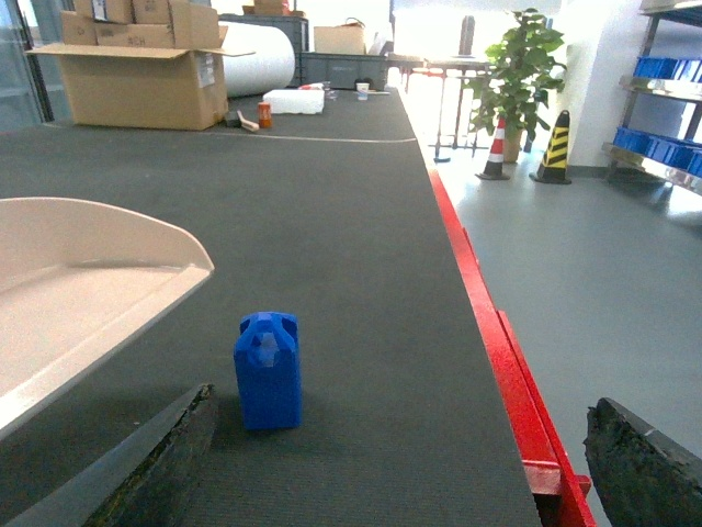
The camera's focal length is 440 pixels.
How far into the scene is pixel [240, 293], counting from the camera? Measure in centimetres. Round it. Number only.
55
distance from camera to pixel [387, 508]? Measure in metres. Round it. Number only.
0.30
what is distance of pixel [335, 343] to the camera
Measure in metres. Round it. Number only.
0.47
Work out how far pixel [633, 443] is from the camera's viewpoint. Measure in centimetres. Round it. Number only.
8
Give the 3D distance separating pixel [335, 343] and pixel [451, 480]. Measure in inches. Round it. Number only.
7
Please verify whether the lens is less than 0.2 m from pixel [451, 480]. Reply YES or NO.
NO
